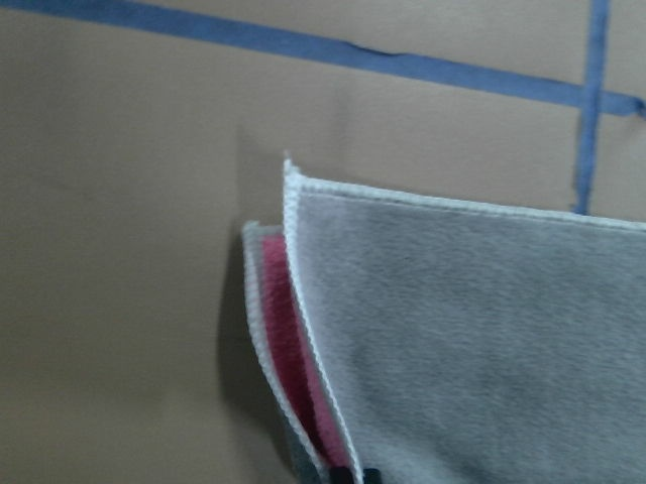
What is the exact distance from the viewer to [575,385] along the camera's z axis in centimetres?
20.3

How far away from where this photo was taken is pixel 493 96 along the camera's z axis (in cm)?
20.1

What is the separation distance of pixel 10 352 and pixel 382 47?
182 millimetres

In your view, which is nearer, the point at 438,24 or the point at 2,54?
the point at 2,54

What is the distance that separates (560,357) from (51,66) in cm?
23.3

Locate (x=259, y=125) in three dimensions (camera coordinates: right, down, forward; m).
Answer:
(-0.025, -0.046, 0.183)

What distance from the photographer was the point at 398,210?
19.1cm

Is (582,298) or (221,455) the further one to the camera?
(582,298)

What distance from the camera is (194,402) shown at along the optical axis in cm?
17.7

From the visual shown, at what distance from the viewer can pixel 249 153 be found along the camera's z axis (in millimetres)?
182

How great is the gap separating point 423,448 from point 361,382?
38mm

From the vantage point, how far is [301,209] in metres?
0.184

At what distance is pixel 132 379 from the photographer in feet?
0.570

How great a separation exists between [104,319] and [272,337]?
0.062 meters

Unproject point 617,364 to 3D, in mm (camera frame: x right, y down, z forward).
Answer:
(130, 53, 207)

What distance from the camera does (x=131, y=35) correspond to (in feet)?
0.571

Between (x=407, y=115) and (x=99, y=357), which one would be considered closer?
(x=99, y=357)

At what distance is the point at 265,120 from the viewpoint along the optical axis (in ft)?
0.600

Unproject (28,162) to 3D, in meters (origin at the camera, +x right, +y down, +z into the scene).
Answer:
(-0.105, -0.029, 0.168)

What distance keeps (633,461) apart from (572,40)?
7.46 inches

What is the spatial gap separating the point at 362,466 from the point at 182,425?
0.071 m
